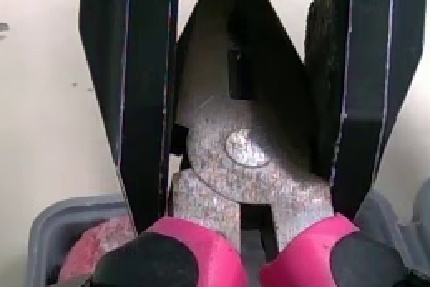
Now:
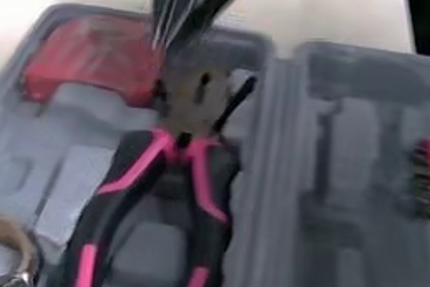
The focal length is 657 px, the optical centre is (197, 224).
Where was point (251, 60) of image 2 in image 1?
hidden
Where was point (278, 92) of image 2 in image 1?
out of view
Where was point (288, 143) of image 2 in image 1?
out of view
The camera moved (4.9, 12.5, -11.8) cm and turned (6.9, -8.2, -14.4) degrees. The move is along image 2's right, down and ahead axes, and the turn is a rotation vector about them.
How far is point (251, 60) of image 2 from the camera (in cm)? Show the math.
Same point in image 1: hidden, so can't triangulate
Depth ≈ 32.0 cm
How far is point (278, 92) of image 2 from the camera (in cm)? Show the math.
Same point in image 1: out of view, so can't triangulate
Depth ≈ 29.7 cm
